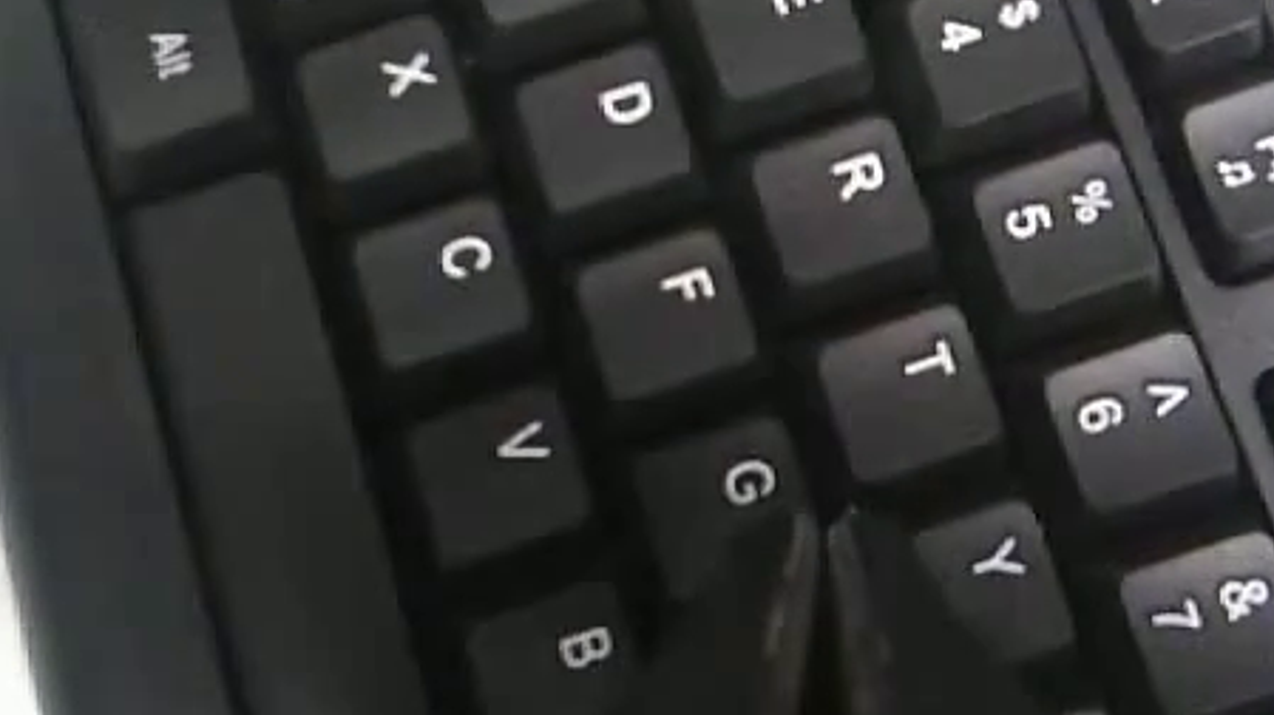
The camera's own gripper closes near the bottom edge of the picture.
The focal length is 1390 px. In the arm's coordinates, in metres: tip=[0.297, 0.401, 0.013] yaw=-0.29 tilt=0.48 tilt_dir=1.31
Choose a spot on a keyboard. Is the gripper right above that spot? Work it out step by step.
Keyboard: at (543, 129)
Spot straight below the gripper: (821, 679)
Offset right in the picture ≈ -0.027 m
Offset up in the picture ≈ 0.051 m
Picture right, in the arm's axes = (cos(yaw), sin(yaw)) = (cos(-0.29), sin(-0.29)) = (0.958, -0.286)
Picture up, in the arm's axes = (-sin(yaw), cos(yaw)) = (0.286, 0.958)
Move = offset right × picture right + offset up × picture up = -0.027 × (0.958, -0.286) + 0.051 × (0.286, 0.958) = (-0.011, 0.057) m
New position = tip + move = (0.297, 0.401) + (-0.011, 0.057) = (0.286, 0.458) m
Length of the move = √((-0.011)² + 0.057²) = 0.058 m
Lined up (within 0.02 m)? 0.058 ≥ 0.02, so no
